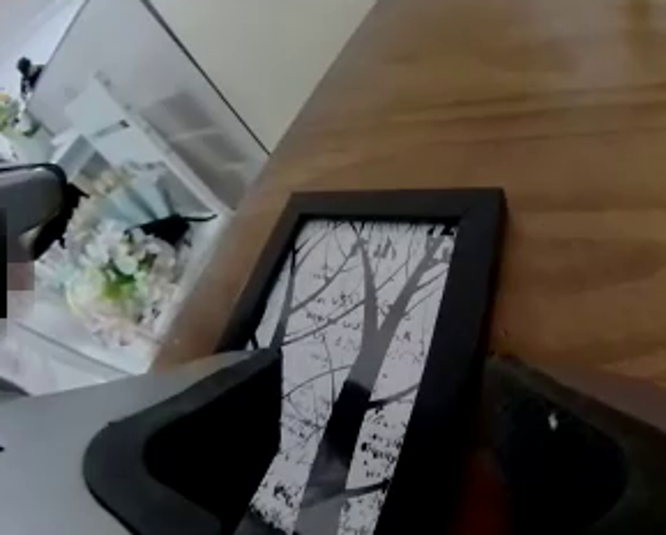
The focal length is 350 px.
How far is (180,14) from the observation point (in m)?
0.526

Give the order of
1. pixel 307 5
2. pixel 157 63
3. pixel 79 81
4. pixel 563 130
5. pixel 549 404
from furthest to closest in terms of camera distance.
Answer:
pixel 79 81 > pixel 157 63 > pixel 307 5 > pixel 563 130 > pixel 549 404

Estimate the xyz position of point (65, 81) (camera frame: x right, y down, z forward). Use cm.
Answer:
(-101.3, -61.3, 101.2)

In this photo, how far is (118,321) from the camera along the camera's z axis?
72.5 cm

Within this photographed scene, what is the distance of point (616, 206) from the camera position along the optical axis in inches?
4.09

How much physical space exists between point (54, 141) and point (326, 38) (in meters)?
1.454

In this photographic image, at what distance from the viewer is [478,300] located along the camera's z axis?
112 mm

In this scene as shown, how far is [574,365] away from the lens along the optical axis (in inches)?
3.75

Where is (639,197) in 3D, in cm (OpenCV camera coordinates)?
(11.4, -2.0, 9.9)

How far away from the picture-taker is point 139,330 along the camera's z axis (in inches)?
29.24

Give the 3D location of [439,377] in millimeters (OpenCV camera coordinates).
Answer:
(34, 37, 112)

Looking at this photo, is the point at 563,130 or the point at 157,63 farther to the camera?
the point at 157,63

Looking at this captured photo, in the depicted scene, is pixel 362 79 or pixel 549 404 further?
pixel 362 79

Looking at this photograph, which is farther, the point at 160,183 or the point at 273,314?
the point at 160,183

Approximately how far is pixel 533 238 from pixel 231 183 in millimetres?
1130

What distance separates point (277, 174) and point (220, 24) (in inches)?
19.22

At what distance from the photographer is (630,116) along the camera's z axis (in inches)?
4.36

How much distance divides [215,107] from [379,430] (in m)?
0.830

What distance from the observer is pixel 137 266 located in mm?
661

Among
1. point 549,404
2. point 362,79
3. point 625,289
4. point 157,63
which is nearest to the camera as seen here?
point 549,404

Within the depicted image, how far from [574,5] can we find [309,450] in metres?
0.290

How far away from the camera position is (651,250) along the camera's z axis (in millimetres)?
92

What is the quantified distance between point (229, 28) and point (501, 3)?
50.1cm
